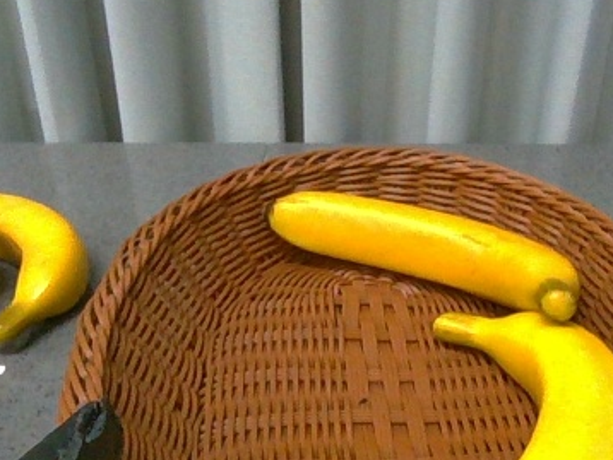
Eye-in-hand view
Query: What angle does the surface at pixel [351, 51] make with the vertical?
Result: 2°
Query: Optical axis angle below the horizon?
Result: 27°
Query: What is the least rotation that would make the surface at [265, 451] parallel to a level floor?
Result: 2°
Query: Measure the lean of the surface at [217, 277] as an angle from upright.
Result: 32°
